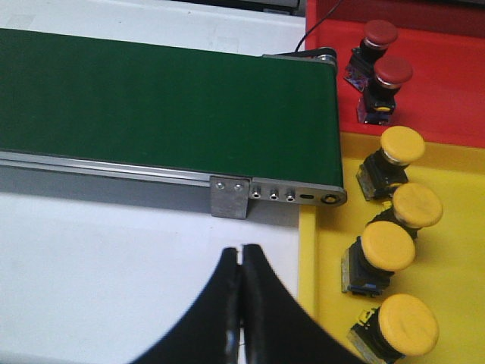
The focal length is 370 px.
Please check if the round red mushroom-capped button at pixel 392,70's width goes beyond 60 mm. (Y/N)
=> N
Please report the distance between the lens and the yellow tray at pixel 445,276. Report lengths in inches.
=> It's about 13 in away.
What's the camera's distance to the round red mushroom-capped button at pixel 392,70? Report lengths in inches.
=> Depth: 15 in.
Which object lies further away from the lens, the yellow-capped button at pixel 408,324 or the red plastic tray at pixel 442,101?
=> Looks like the red plastic tray.
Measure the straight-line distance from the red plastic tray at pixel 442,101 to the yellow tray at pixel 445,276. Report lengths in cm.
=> About 23 cm, straight-line.
